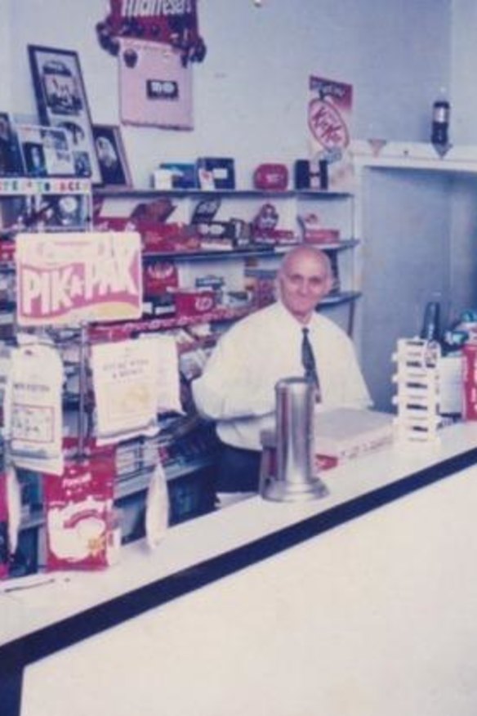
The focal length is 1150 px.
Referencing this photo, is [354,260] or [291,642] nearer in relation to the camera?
[291,642]

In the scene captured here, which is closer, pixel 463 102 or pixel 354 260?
pixel 354 260

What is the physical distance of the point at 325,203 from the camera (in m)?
7.73

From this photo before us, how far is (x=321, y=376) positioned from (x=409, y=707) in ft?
7.35

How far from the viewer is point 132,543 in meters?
2.49

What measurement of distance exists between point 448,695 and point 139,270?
1.83 metres

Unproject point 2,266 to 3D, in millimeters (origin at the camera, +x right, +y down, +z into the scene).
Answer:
(-1013, -394, 4930)

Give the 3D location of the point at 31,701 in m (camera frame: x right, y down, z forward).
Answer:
(-0.37, 0.61, 2.06)

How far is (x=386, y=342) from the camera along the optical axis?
831 centimetres

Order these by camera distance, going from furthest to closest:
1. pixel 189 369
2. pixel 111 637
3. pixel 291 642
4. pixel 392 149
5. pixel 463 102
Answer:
pixel 463 102
pixel 392 149
pixel 189 369
pixel 291 642
pixel 111 637

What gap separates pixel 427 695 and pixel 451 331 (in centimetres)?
236

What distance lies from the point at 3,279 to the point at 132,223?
0.90 metres

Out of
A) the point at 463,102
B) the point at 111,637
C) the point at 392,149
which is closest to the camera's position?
the point at 111,637

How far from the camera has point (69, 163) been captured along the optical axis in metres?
5.33

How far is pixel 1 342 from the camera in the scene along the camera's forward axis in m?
4.81

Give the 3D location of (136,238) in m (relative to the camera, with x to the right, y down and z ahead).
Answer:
(-0.21, -0.24, 2.32)

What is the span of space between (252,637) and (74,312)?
2.90ft

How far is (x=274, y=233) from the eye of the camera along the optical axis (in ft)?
22.6

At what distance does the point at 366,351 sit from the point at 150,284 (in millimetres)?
2545

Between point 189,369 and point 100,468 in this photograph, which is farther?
point 189,369

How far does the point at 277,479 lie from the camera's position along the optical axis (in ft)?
9.25

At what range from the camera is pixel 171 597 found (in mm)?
2334

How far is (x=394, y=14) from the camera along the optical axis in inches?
338
